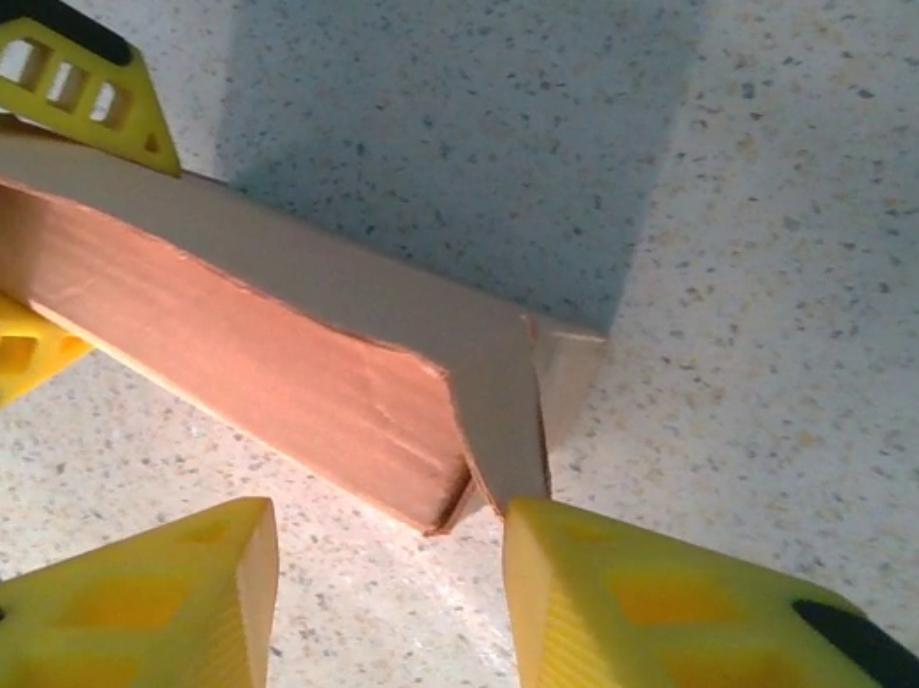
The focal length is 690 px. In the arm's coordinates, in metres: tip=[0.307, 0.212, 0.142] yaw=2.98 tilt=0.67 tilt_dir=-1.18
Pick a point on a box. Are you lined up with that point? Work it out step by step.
Box: at (254, 358)
Where the gripper would land if lowered straight down: (458, 486)
Gap right in the image ≈ -0.043 m
Gap up in the image ≈ 0.023 m
Image right, in the arm's axes = (cos(yaw), sin(yaw)) = (cos(2.98), sin(2.98)) = (-0.987, 0.161)
Image up, in the arm's axes = (-sin(yaw), cos(yaw)) = (-0.161, -0.987)
Move = gap right × image right + gap up × image up = -0.043 × (-0.987, 0.161) + 0.023 × (-0.161, -0.987) = (0.039, -0.030) m
New position = tip + move = (0.307, 0.212) + (0.039, -0.030) = (0.346, 0.182) m
Distance to move = √(0.039² + (-0.030)²) = 0.049 m
Lined up (within 0.02 m)? 0.049 ≥ 0.02, so no
